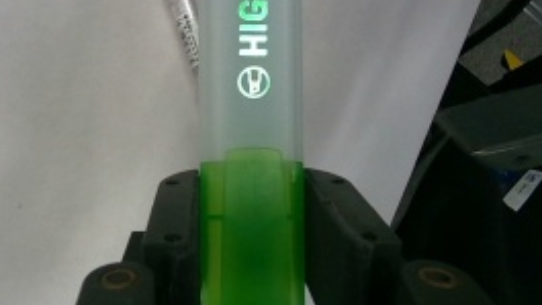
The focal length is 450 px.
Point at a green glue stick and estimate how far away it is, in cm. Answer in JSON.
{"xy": [252, 209], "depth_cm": 8.6}
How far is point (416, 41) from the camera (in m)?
0.217
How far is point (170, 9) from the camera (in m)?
0.181
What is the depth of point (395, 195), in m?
0.207
